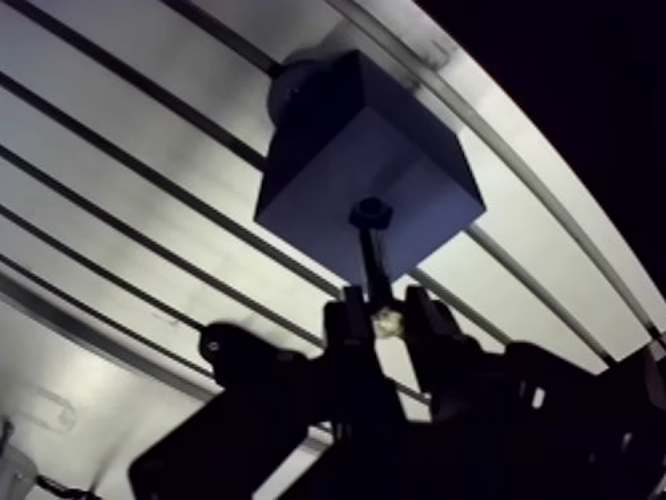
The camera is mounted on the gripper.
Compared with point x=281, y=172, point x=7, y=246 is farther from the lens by 10.2 centimeters.
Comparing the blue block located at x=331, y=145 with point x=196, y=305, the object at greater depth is point x=196, y=305.
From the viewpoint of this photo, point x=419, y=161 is 20.5 centimeters away.
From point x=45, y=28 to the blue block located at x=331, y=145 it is 17.6 centimeters.
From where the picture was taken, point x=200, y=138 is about 27.5 centimeters away.
